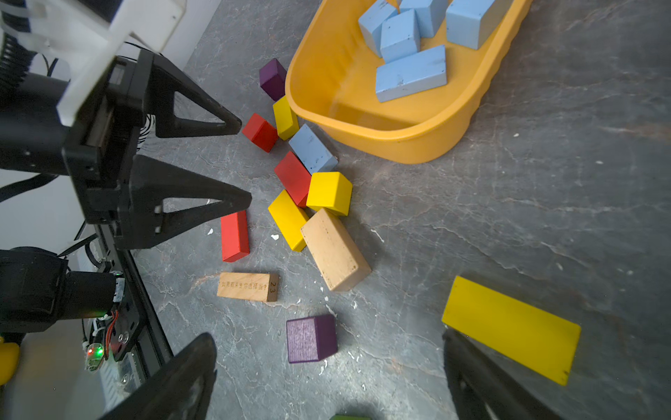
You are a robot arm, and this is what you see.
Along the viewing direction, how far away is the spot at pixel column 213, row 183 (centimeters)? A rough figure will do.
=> 16
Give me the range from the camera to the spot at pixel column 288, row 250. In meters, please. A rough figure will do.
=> 0.25
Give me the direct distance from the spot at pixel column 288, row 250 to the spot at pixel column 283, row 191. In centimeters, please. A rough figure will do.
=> 6
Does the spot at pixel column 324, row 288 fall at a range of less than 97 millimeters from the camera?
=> No.
